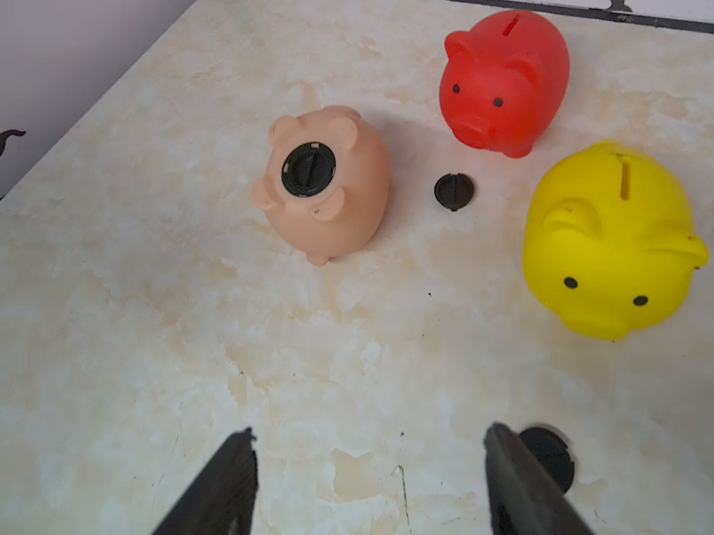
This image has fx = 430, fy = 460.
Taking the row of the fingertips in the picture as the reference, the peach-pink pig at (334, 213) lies above it.
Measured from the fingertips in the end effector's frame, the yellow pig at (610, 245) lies 0.135 metres right, 0.038 metres down and 0.147 metres forward.
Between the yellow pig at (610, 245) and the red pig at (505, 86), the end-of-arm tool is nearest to the yellow pig.
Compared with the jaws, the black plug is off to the left.
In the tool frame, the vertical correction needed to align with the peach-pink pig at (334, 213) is 0.051 metres down.
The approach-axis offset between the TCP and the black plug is 0.247 metres.
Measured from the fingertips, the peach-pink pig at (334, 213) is 0.218 metres away.
